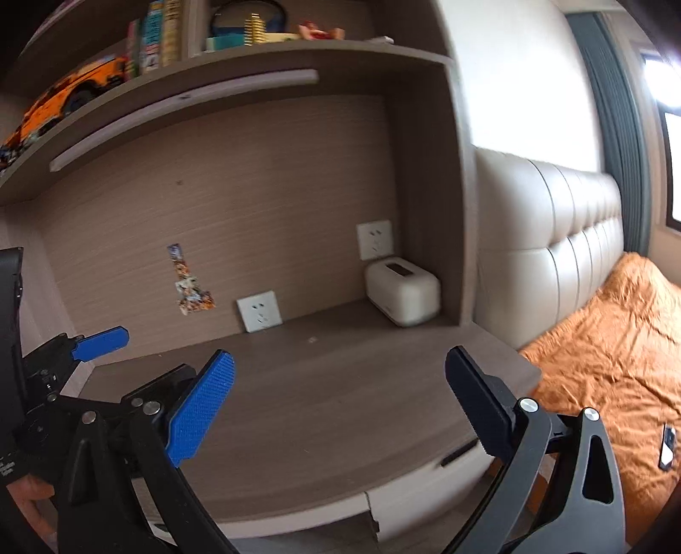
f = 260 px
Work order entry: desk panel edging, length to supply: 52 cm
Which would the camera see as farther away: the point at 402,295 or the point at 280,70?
The point at 402,295 is more distant.

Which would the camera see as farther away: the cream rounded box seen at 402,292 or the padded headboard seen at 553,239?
My answer is the padded headboard.

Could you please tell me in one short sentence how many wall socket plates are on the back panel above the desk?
There are two socket plates.

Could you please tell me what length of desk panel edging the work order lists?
52 cm

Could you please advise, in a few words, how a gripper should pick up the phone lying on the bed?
Gently, by its edges

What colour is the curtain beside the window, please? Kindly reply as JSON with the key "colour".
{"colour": "teal"}

